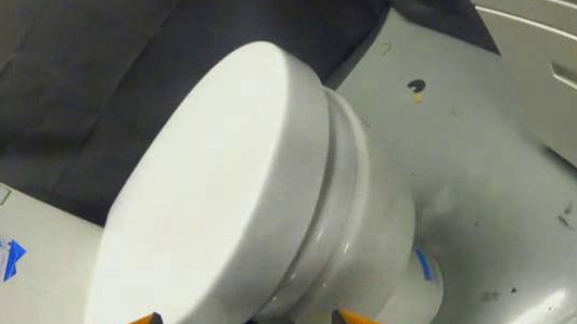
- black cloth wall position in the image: (111,16)
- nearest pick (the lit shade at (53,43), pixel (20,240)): Not in frame.
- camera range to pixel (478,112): 24.6 inches.
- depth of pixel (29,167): 36.4 inches.
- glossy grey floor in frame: True.
